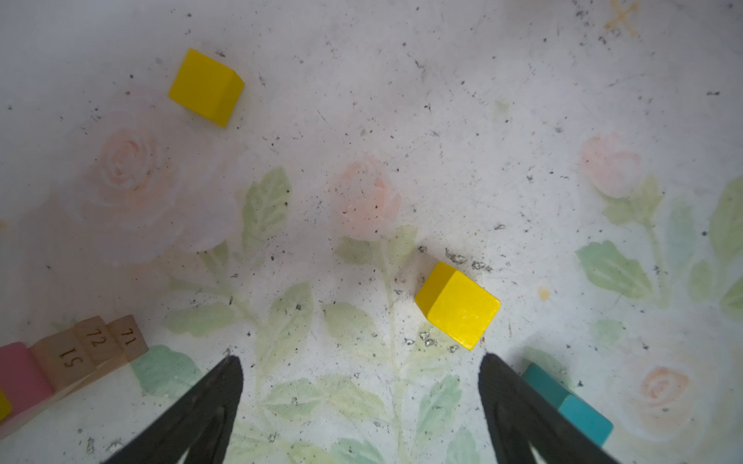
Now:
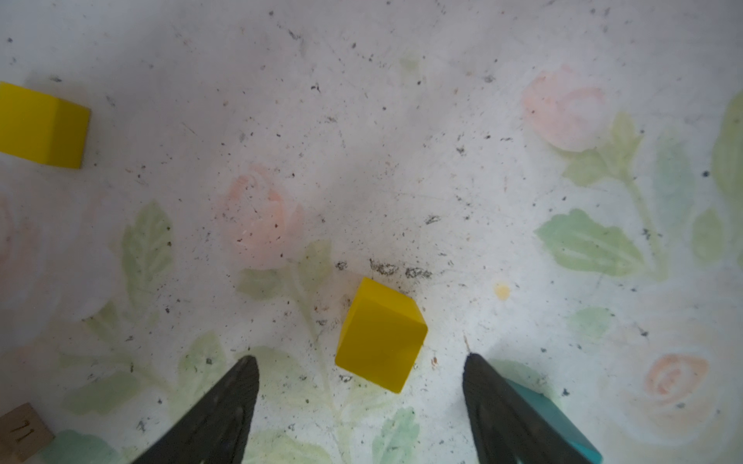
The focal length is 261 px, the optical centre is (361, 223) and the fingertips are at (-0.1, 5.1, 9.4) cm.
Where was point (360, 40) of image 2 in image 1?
[468, 79]
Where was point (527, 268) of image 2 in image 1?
[565, 279]
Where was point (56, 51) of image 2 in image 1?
[226, 32]
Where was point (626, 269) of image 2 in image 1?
[638, 294]
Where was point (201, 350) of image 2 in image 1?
[293, 297]
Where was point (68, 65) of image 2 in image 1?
[233, 46]
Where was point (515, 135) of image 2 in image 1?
[571, 176]
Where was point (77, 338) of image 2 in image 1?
[189, 267]
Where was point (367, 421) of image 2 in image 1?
[419, 381]
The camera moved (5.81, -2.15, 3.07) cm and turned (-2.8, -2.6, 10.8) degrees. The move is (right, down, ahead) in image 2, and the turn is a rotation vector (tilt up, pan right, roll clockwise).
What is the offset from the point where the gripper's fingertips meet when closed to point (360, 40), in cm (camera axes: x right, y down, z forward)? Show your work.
In image 1: (468, 79)
Lens distortion: small
Without the rotation = (468, 79) rotated by (2.8, 2.6, -10.8) degrees = (454, 39)
Parallax in x = 454 - 360 = 94 px
Pixels from centre = 454 - 361 = 93 px
Depth = (focal length · move right - pixels from centre · move ahead) / parallax = (261 · 5.81 - 93 · 3.07) / 94 = (1516.41 - 285.51) / 94 = 1230.9 / 94 = 13.1 cm
Right of the camera ≈ -0.1 cm
Down from the camera ≈ -8.6 cm
Offset = (right, down, depth) - fingertips = (-0.1, -8.6, 13.1) - (-0.1, 5.1, 9.4) = (0.0, -13.7, 3.7) cm
Between the fingers? no
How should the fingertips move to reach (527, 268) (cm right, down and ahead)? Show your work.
In image 1: (565, 279)
Lens distortion: small
Without the rotation = (565, 279) rotated by (2.8, 2.6, -10.8) degrees = (589, 226)
Parallax in x = 589 - 527 = 62 px
Pixels from centre = 589 - 361 = 228 px
Depth = (focal length · move right - pixels from centre · move ahead) / parallax = (261 · 5.81 - 228 · 3.07) / 62 = (1516.41 - 699.96) / 62 = 816.45 / 62 = 13.2 cm
Right of the camera ≈ 8.4 cm
Down from the camera ≈ 2.1 cm
Offset = (right, down, depth) - fingertips = (8.4, 2.1, 13.2) - (-0.1, 5.1, 9.4) = (8.5, -3.0, 3.8) cm
Between the fingers? no
